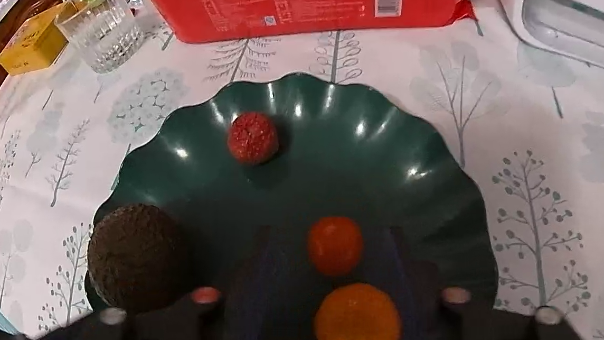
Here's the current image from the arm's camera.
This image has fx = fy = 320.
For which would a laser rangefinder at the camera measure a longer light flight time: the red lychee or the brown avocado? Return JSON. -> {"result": "the red lychee"}
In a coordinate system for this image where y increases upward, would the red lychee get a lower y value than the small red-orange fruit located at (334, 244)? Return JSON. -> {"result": "no"}
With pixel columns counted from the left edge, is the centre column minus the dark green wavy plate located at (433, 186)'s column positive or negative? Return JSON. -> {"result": "negative"}
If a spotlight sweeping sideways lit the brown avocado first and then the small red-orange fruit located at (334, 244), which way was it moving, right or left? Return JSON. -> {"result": "right"}
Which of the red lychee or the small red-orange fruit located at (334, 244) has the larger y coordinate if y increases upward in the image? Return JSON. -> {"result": "the red lychee"}
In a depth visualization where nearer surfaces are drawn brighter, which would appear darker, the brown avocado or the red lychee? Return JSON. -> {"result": "the red lychee"}
